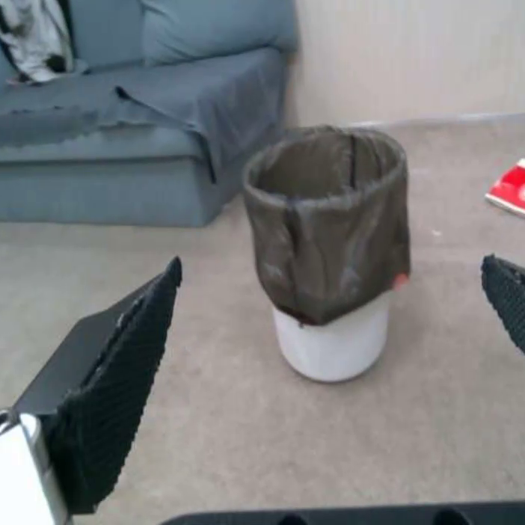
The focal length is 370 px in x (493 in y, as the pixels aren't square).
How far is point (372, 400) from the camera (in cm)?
55.9
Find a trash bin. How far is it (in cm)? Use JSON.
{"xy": [310, 217], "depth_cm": 42.6}
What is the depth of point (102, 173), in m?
1.166
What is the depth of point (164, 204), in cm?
115.5
